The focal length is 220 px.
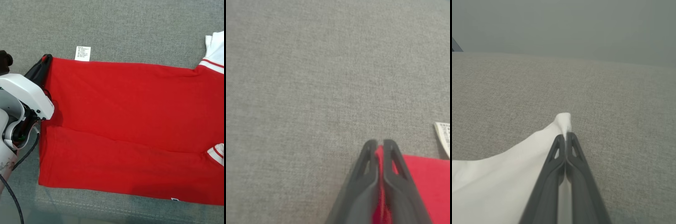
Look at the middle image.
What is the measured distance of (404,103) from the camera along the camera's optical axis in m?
0.143

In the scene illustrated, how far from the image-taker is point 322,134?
124 millimetres

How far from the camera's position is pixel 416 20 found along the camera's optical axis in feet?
0.687

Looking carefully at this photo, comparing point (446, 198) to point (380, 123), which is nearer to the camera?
point (446, 198)

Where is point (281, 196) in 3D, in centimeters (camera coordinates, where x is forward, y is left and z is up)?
(10.4, 2.6, -3.9)

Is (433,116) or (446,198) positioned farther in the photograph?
(433,116)

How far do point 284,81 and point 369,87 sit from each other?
0.171 ft

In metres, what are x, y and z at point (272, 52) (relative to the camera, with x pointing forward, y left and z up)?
(0.155, 0.041, 0.037)

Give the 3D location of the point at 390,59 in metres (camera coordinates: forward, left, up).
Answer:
(0.166, -0.039, 0.039)

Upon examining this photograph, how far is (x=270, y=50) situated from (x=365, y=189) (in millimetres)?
117

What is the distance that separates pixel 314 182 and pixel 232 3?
14.9cm

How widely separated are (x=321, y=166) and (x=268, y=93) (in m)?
0.053

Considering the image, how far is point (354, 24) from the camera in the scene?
0.187 m

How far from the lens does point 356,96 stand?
141 millimetres

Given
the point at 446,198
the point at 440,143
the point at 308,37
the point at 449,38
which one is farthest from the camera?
the point at 449,38

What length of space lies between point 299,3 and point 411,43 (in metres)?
0.097

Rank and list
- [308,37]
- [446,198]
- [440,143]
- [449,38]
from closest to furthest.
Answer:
[446,198]
[440,143]
[308,37]
[449,38]

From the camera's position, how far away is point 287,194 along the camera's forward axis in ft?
0.342

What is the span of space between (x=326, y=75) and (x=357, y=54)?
3.3cm

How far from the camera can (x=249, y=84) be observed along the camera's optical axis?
0.453 ft

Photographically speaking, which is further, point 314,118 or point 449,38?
point 449,38

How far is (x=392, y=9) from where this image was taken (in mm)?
214

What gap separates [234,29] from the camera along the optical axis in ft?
0.540
